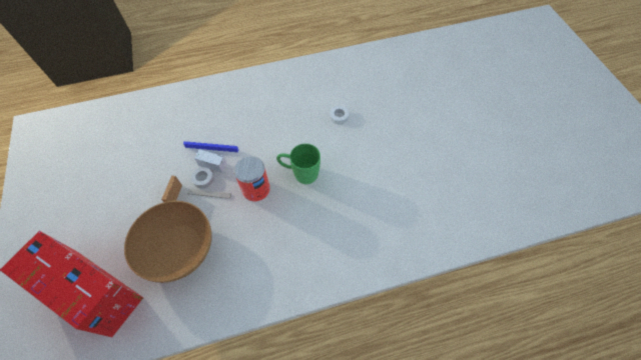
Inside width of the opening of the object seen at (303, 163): 73 mm
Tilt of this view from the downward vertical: 29 degrees
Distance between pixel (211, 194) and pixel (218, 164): 81 mm
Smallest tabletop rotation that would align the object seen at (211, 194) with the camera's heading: 82 degrees
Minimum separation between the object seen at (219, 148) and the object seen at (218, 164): 25 mm
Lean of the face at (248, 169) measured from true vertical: 90 degrees
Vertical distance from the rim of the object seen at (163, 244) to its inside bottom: 60 mm
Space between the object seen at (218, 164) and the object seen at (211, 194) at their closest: 60 mm
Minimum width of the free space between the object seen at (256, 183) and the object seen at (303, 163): 45 mm
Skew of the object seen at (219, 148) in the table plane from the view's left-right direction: 6 degrees
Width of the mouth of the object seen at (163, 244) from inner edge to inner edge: 187 mm
